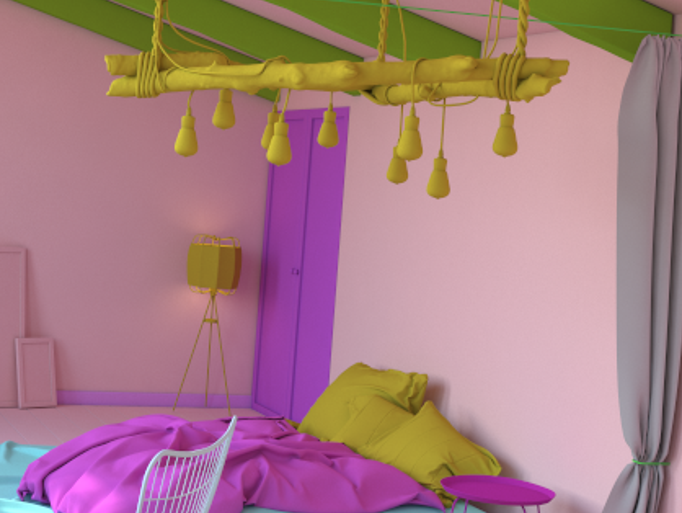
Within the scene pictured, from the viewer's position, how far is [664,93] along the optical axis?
6933 mm

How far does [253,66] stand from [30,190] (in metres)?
6.24

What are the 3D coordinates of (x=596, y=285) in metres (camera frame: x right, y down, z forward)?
(1.34, 0.15, 7.78)

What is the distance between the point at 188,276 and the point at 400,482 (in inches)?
165

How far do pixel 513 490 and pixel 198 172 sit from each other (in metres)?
5.29

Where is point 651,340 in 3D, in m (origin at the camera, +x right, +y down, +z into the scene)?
(1.47, 0.39, 7.02)

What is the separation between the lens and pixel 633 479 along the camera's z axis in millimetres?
7124

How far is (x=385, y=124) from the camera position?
10.3 m

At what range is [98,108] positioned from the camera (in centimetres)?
1188

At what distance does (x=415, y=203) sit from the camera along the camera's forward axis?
9.82 meters

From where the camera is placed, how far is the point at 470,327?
902cm

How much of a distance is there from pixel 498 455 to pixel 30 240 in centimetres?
482

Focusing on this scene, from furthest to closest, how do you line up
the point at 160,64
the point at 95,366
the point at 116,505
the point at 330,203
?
the point at 95,366, the point at 330,203, the point at 116,505, the point at 160,64

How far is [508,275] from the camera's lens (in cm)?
863

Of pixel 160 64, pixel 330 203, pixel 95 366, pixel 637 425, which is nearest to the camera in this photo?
pixel 160 64

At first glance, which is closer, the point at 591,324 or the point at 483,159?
the point at 591,324

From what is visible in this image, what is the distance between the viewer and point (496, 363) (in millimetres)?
8710

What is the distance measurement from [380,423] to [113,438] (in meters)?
1.63

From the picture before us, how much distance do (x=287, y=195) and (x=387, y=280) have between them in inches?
85.5

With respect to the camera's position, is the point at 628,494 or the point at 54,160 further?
the point at 54,160

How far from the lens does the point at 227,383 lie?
41.0 feet

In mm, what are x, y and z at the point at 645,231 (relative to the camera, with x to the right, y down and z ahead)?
(1430, -124, 6951)

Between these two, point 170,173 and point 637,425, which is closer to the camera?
point 637,425
